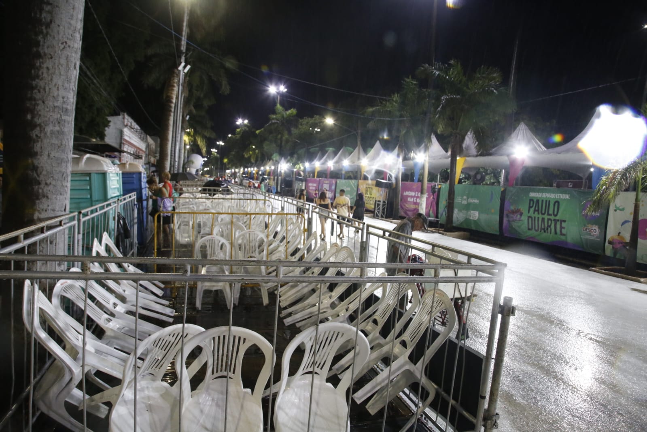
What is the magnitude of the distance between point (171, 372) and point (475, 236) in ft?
52.7

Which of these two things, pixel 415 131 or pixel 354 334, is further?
pixel 415 131

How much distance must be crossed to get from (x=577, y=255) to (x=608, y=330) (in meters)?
7.75

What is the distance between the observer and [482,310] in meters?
6.62

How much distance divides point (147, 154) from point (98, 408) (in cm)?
5268

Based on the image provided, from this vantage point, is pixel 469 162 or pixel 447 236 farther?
pixel 469 162

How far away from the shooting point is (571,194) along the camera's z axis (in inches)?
492

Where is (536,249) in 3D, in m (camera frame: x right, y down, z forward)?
(7.69, 1.21, 13.78)

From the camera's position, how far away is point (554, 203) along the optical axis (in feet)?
43.0

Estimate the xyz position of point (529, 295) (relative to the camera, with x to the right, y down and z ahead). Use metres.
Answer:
(4.20, 1.61, 7.77)

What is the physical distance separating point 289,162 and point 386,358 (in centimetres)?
4476

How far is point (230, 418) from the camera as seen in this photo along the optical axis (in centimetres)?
238

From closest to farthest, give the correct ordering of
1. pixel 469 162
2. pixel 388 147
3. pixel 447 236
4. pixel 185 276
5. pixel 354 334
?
pixel 185 276 < pixel 354 334 < pixel 447 236 < pixel 469 162 < pixel 388 147

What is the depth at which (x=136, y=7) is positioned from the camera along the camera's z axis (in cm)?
2391

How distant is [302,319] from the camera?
16.7 feet

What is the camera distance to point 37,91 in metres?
3.48

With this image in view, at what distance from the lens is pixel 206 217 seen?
9.80 metres

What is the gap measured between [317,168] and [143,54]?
17.9 metres

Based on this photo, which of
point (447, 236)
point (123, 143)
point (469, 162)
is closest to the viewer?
point (447, 236)

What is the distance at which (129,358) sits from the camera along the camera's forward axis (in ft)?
7.50

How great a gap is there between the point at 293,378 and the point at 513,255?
1154cm

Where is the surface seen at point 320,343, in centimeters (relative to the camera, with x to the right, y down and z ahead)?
(-2, 90, 271)

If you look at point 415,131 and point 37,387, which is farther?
point 415,131
